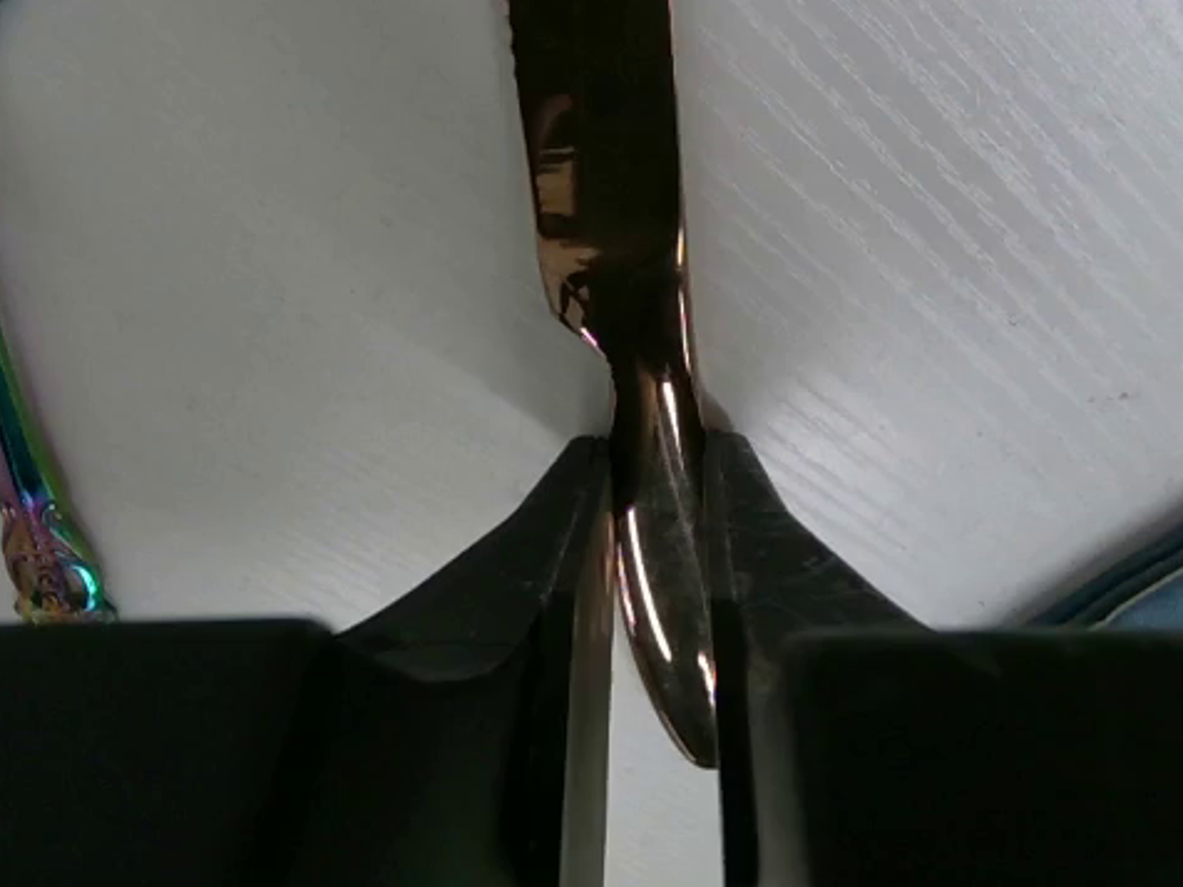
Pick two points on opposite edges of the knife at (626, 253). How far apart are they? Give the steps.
True size ≈ 2.0 cm
Endpoints: (539, 260), (685, 249)
Apparent size = √((685 − 539)² + (260 − 249)²) = 146 px
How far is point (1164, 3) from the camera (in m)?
0.113
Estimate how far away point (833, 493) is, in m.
0.154
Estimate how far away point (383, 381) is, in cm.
14.3
